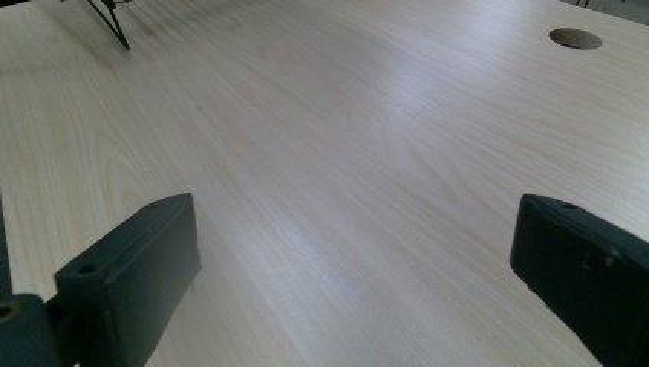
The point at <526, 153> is 0 cm above the work surface.
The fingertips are 8 cm off the work surface.
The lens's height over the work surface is 17 cm.
